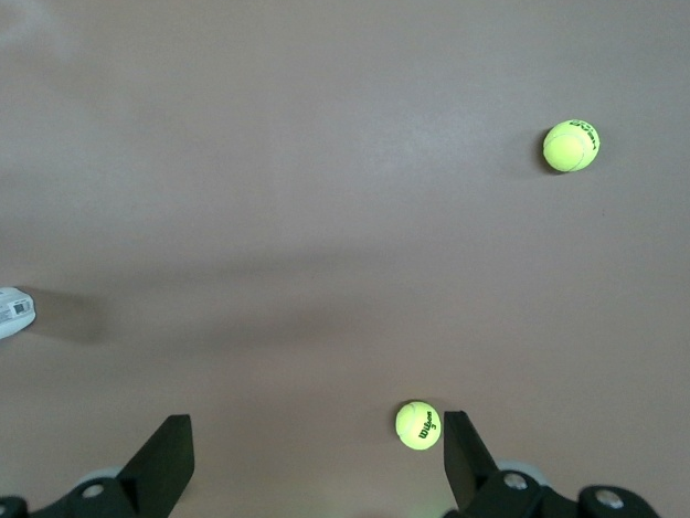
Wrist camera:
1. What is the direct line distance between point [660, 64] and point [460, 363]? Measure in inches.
19.7 inches
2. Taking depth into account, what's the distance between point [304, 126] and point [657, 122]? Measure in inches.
19.3 inches
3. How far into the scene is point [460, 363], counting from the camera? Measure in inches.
26.0 inches
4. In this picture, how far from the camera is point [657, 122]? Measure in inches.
23.0 inches
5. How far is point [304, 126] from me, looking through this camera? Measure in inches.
24.1 inches
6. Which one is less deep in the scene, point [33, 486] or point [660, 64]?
point [660, 64]
